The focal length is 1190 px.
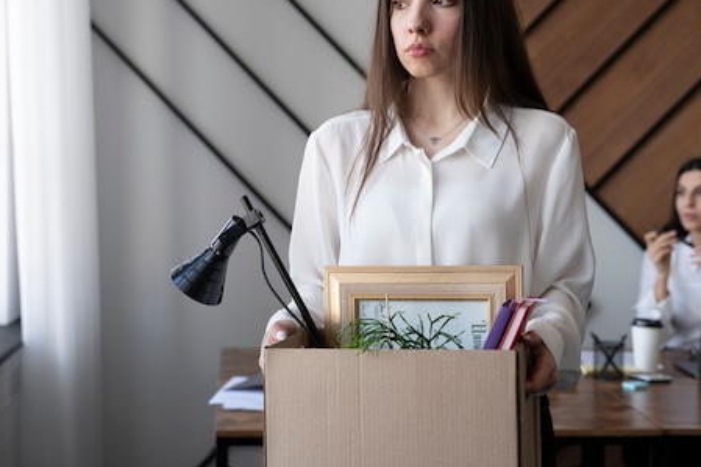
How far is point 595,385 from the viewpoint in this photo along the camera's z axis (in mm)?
3224

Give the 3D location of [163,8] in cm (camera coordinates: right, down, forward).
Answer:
(-67, -80, 423)

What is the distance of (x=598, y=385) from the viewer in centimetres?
322

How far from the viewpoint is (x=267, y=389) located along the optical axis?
1.36 m

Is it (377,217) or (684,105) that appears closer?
(377,217)

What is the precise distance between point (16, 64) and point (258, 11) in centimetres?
109

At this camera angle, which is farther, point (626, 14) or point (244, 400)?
point (626, 14)

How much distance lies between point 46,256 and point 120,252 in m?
0.75

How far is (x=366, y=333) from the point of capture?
1.48 m

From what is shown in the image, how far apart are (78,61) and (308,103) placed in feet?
3.11

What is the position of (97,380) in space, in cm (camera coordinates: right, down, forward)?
(-82, 48, 388)

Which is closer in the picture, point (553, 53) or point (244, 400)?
point (244, 400)

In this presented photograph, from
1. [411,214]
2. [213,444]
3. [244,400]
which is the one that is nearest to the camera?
[411,214]

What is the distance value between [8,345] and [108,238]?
97 centimetres

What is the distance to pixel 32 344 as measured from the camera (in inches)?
139

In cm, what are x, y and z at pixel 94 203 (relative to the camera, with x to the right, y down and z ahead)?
(-82, -9, 378)

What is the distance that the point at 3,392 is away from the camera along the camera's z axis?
338 cm

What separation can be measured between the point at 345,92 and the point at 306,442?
121 inches

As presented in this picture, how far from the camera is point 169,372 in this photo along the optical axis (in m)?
4.34

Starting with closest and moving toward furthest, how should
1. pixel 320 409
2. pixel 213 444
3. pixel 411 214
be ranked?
pixel 320 409, pixel 411 214, pixel 213 444

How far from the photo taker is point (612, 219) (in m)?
4.45

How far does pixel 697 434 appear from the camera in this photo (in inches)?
106

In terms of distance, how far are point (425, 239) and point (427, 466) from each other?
479 mm
